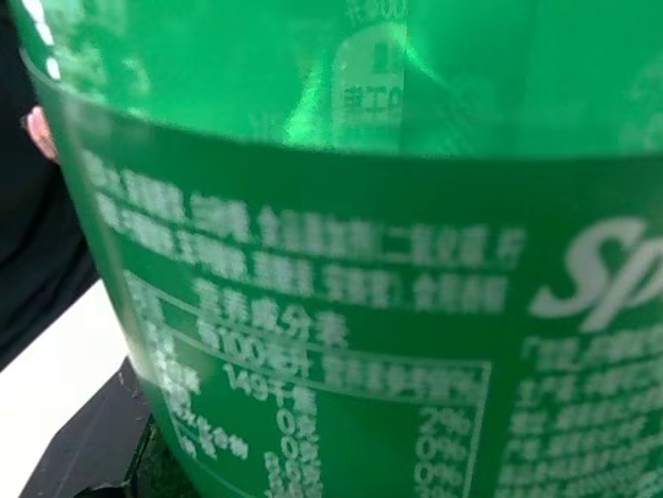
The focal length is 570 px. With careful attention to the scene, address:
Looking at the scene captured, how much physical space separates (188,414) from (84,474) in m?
0.014

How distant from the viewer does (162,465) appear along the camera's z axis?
0.064m

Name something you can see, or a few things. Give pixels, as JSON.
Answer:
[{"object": "green soda bottle", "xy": [427, 255]}]

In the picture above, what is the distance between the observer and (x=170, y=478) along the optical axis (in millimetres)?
66

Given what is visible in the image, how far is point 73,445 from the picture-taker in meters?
0.063

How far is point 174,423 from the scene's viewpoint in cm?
5.8

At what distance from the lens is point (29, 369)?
27.8 cm

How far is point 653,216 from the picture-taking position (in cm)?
4.1

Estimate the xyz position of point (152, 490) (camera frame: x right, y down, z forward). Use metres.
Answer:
(-0.020, 0.027, 0.062)

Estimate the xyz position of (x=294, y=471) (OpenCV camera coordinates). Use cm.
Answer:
(-0.4, 2.1, 5.4)

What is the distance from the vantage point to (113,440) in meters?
0.063

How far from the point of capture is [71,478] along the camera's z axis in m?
0.059
